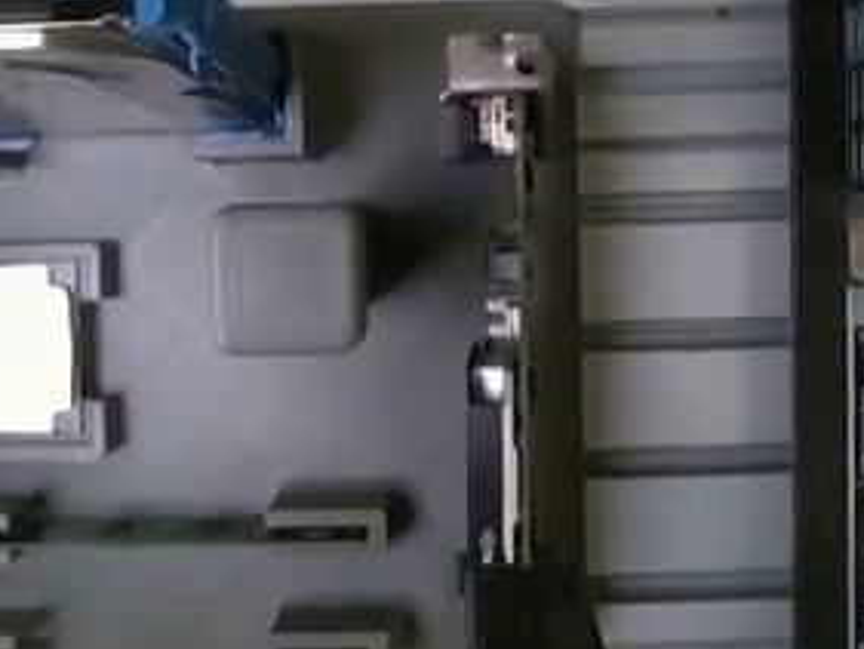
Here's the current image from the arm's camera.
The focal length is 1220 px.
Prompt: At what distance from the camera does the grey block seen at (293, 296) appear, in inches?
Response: Roughly 9.2 inches.

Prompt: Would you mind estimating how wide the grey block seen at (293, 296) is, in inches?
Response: Roughly 1.1 inches.

